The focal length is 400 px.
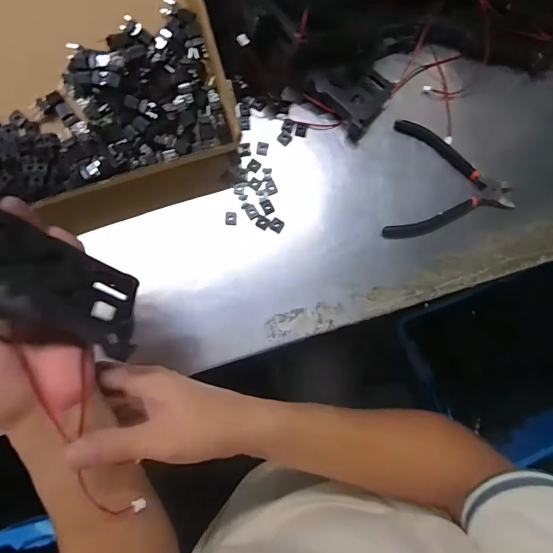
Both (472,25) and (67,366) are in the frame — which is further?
(472,25)

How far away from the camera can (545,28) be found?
44.2cm

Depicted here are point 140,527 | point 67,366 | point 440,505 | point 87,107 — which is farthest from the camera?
point 87,107

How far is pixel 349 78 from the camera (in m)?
0.430

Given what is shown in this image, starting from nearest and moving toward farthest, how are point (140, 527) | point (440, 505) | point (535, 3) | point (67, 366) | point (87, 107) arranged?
point (67, 366) → point (140, 527) → point (440, 505) → point (87, 107) → point (535, 3)

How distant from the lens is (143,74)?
38.2 cm

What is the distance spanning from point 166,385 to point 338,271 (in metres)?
0.211

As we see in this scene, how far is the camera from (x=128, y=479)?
11.83 inches

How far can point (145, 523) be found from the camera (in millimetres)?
316

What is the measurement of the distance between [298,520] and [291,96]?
42.9 centimetres

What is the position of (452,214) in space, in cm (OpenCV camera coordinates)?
(18.4, -6.5, 41.7)

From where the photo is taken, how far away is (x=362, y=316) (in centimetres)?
41.0

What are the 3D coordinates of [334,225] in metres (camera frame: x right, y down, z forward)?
(0.061, -0.054, 0.421)

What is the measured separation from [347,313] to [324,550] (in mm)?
207

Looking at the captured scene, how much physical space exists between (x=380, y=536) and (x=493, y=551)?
0.274ft

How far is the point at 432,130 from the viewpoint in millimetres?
442

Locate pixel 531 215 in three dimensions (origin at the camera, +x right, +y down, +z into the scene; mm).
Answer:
(273, -66, 428)

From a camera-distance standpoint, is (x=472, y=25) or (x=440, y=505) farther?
(x=472, y=25)

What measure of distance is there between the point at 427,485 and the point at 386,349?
514 millimetres

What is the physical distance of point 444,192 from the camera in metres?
0.425

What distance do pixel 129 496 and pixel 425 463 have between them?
9.90 inches

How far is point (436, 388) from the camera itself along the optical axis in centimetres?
87.2

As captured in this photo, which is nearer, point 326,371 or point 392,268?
point 392,268
